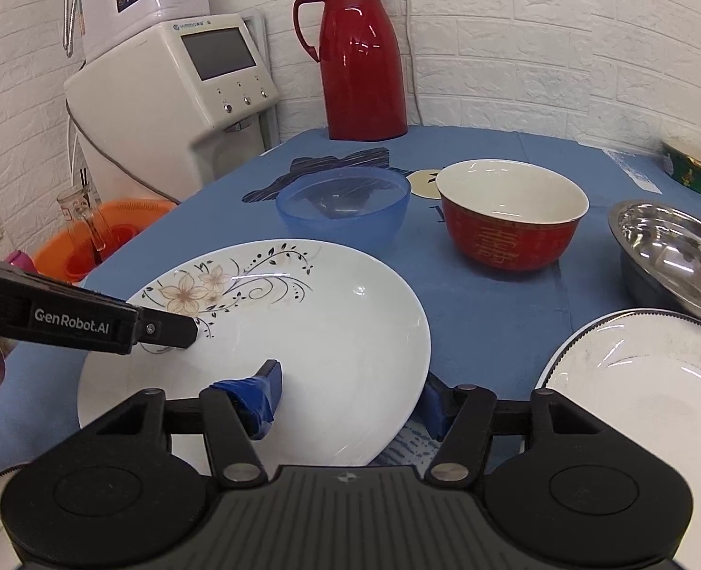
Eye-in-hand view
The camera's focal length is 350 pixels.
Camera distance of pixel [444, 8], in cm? roughly 45.5 cm
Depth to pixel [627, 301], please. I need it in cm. roughly 19.0 cm
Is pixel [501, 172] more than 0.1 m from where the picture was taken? yes
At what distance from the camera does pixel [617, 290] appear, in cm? roughly 20.0 cm
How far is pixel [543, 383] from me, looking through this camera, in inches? roughly 4.9 in
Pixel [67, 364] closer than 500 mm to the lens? yes
